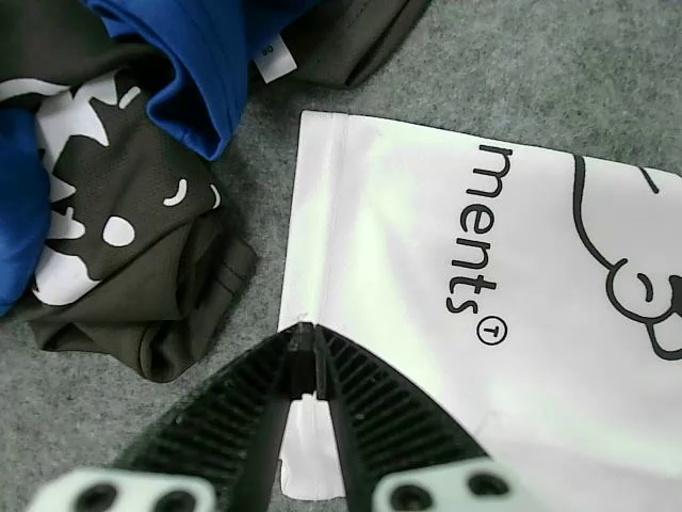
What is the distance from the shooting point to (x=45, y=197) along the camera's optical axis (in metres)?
0.160

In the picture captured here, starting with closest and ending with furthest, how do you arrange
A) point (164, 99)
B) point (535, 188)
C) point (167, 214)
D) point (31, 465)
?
point (164, 99) → point (167, 214) → point (535, 188) → point (31, 465)

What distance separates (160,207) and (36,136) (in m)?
0.045

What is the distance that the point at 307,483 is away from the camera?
0.658 feet

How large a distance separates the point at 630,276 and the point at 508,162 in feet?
0.212

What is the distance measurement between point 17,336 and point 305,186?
13.7cm

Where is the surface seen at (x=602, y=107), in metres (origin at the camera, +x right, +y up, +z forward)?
(0.104, 0.055, 0.184)

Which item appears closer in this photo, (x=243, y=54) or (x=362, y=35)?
(x=243, y=54)

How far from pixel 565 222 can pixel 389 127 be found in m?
0.077

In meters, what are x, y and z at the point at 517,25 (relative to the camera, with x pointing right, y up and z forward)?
(0.071, 0.086, 0.184)

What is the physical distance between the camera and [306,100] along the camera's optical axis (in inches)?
7.52

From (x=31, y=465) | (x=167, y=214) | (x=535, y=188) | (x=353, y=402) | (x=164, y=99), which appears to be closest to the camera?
(x=353, y=402)

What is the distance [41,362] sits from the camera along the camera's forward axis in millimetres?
205

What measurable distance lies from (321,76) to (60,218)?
0.105 metres

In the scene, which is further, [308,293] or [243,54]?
[308,293]

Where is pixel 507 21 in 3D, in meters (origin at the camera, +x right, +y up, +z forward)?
(0.068, 0.087, 0.184)

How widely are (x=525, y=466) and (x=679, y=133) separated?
14.0 centimetres

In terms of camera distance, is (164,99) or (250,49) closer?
(164,99)

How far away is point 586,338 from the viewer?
191mm

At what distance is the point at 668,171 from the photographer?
0.185m

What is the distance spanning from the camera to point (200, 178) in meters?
0.171

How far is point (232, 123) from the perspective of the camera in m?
0.155

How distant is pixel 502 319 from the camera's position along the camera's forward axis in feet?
0.631
